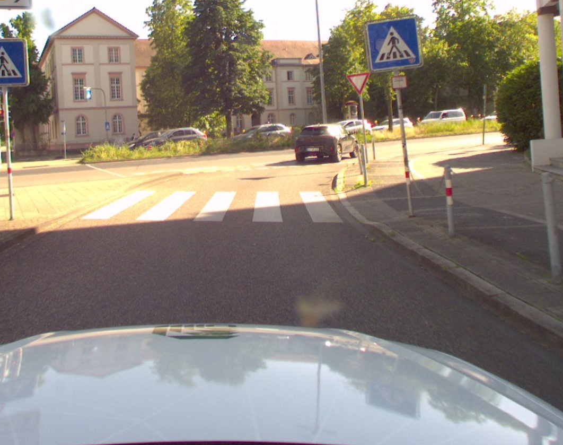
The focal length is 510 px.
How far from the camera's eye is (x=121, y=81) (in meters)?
54.1

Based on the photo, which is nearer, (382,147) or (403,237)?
(403,237)

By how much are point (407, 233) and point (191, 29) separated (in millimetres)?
47734

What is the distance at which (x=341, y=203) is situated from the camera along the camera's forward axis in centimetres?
1096

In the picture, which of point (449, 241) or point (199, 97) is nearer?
point (449, 241)

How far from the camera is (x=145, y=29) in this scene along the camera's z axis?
5552 cm

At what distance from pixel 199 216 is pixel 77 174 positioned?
11698mm

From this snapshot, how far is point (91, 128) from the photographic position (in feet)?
174

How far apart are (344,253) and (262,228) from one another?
1789mm

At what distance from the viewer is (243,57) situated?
159 ft

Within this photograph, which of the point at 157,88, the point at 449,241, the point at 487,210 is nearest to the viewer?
the point at 449,241

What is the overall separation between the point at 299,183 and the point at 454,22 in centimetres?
7233

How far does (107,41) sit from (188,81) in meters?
11.4

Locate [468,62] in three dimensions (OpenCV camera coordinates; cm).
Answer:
(2179, -1905, 6428)

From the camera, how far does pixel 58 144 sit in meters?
54.7

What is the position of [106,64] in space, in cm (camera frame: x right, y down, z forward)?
(-1941, -1693, 5287)

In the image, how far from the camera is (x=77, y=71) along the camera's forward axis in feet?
169

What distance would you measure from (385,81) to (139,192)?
93.8 ft

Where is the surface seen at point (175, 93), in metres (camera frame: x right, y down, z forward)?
(-12.14, -14.23, 56.05)

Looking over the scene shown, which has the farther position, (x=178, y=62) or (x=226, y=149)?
(x=178, y=62)

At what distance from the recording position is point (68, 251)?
640 cm

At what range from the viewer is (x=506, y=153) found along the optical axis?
756 inches

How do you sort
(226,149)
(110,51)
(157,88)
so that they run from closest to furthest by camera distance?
(226,149), (110,51), (157,88)
